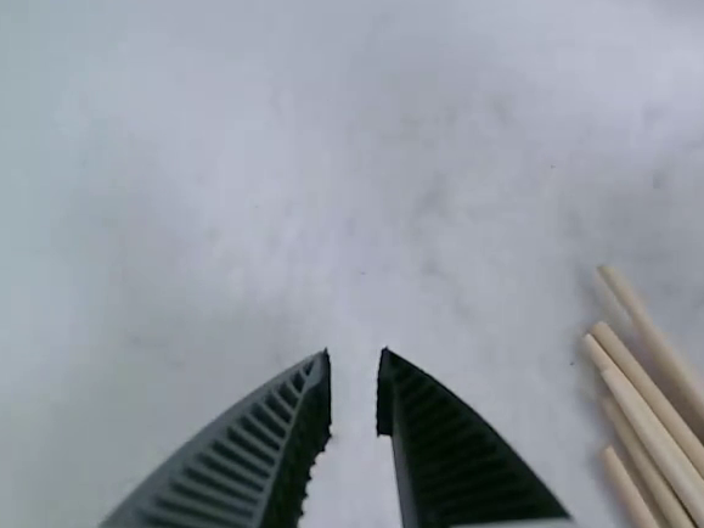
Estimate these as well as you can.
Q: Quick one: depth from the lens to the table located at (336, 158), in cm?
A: 18.7 cm
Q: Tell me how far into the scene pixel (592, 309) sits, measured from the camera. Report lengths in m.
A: 0.168 m
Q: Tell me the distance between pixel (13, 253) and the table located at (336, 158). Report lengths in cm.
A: 11.6 cm
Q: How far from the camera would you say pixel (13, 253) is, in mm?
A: 192 mm
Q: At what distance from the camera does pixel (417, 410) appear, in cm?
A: 10.9 cm
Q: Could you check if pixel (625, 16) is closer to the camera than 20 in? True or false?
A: True
